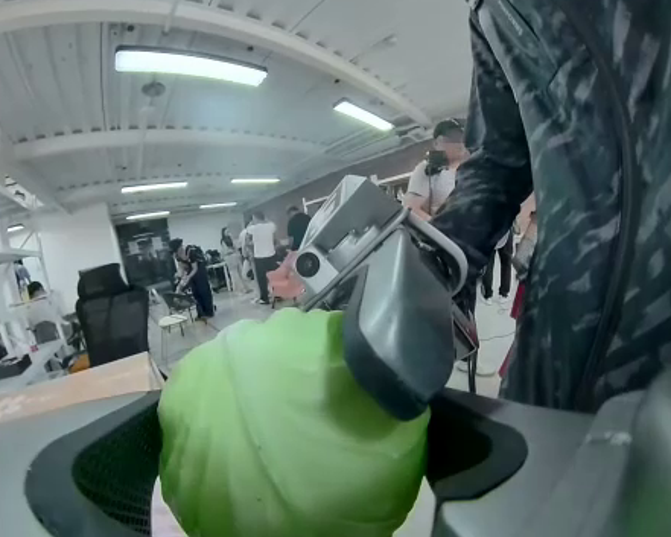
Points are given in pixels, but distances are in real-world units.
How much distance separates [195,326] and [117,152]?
3081 mm

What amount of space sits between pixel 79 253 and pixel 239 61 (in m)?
5.372

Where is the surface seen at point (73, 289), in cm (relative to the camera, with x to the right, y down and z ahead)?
(-566.7, 47.4, 303.0)

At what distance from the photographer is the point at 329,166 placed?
4869 mm

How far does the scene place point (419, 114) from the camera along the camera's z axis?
343.5 cm

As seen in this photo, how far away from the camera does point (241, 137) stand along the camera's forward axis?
127.00 inches

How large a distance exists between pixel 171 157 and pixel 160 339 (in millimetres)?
3158

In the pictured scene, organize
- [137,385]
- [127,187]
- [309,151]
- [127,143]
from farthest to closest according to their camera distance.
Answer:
[309,151] → [127,187] → [127,143] → [137,385]

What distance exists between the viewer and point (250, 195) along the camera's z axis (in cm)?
486.6

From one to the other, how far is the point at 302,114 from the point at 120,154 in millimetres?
2976

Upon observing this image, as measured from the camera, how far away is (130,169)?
2.980 meters

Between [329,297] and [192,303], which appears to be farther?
[192,303]

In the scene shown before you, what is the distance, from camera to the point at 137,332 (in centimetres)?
90.1

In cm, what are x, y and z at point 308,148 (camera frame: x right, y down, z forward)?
(-47.5, -240.3, 426.7)

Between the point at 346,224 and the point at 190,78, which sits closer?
the point at 346,224

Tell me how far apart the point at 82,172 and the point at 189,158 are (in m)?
1.996

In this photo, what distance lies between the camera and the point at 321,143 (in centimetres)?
440.9

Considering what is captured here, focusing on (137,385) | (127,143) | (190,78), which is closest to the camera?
(137,385)

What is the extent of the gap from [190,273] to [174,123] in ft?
7.303

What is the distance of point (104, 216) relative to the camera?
3.535m

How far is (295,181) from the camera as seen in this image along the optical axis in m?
5.070

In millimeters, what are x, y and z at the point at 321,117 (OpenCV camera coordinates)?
(-136, -2433, 3349)

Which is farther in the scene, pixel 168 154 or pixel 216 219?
pixel 216 219
